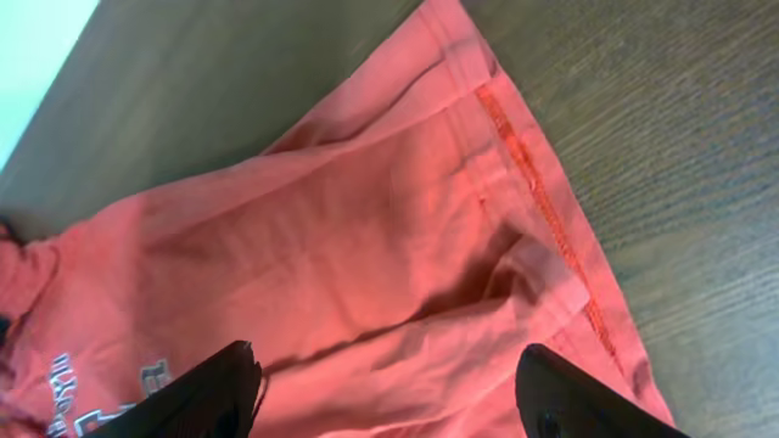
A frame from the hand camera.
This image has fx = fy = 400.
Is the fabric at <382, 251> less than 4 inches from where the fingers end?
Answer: nope
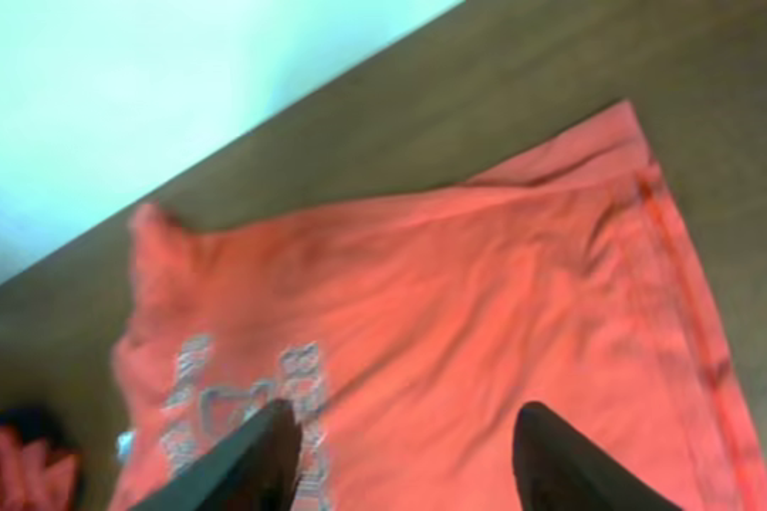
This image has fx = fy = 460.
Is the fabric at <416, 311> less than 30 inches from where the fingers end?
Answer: yep
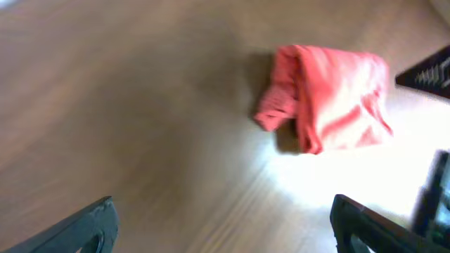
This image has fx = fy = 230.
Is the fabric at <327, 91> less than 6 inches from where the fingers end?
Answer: nope
